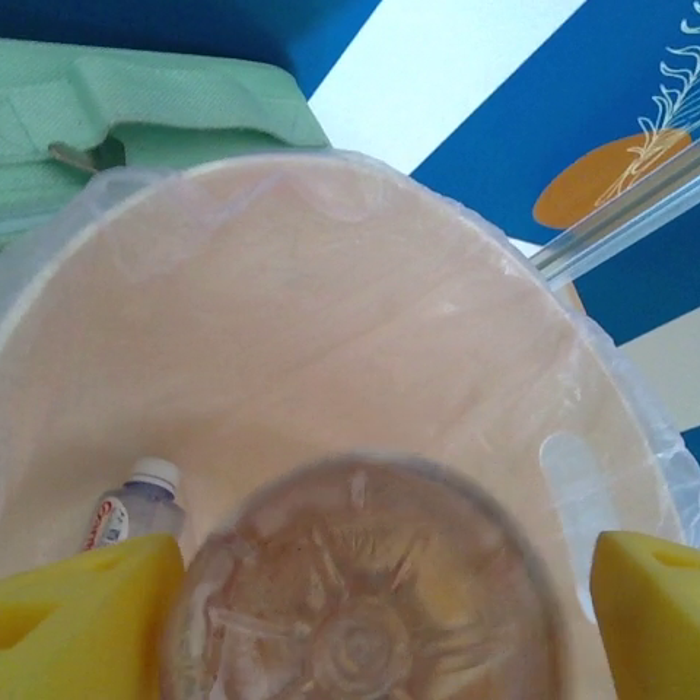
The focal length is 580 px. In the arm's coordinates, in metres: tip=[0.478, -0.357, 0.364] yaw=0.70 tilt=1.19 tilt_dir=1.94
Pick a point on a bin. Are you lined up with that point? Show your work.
Bin: at (347, 336)
Spot straight below the gripper: (379, 565)
Gap right in the image: about 0.075 m (as if seen from straight overhead; perspective puts the point's pixel left of the landing spot)
Gap up in the image: about 0.156 m
Image right, in the arm's axes = (cos(yaw), sin(yaw)) = (cos(0.70), sin(0.70)) = (0.765, 0.644)
Image up, in the arm's axes = (-sin(yaw), cos(yaw)) = (-0.644, 0.765)
Move = gap right * image right + gap up * image up = 0.075 * (0.765, 0.644) + 0.156 * (-0.644, 0.765) = (-0.043, 0.168) m
New position = tip + move = (0.478, -0.357) + (-0.043, 0.168) = (0.435, -0.189) m
Distance to move = sqrt((-0.043)^2 + 0.168^2) = 0.173 m
Lined up (within 0.02 m)? 0.173 >= 0.02, so no
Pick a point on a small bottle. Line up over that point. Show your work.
Small bottle: at (136, 511)
Spot straight below the gripper: (379, 565)
Gap right in the image: about 0.033 m (as if seen from straight overhead; perspective puts the point's pixel left of the landing spot)
Gap up in the image: about 0.101 m
Image right, in the arm's axes = (cos(yaw), sin(yaw)) = (cos(0.70), sin(0.70)) = (0.765, 0.644)
Image up, in the arm's axes = (-sin(yaw), cos(yaw)) = (-0.644, 0.765)
Move = gap right * image right + gap up * image up = 0.033 * (0.765, 0.644) + 0.101 * (-0.644, 0.765) = (-0.040, 0.099) m
New position = tip + move = (0.478, -0.357) + (-0.040, 0.099) = (0.438, -0.258) m
Distance to move = sqrt((-0.040)^2 + 0.099^2) = 0.107 m
Lined up before the move (within 0.02 m)? 0.107 >= 0.02, so no
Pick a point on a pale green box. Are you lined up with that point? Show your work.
Pale green box: at (85, 131)
Spot straight below the gripper: (379, 565)
Gap right in the image: about -0.070 m
Gap up in the image: about 0.173 m
Image right, in the arm's axes = (cos(yaw), sin(yaw)) = (cos(0.70), sin(0.70)) = (0.765, 0.644)
Image up, in the arm's axes = (-sin(yaw), cos(yaw)) = (-0.644, 0.765)
Move = gap right * image right + gap up * image up = -0.070 * (0.765, 0.644) + 0.173 * (-0.644, 0.765) = (-0.165, 0.087) m
New position = tip + move = (0.478, -0.357) + (-0.165, 0.087) = (0.313, -0.270) m
Distance to move = sqrt((-0.165)^2 + 0.087^2) = 0.187 m
Lined up (within 0.02 m)? 0.187 >= 0.02, so no
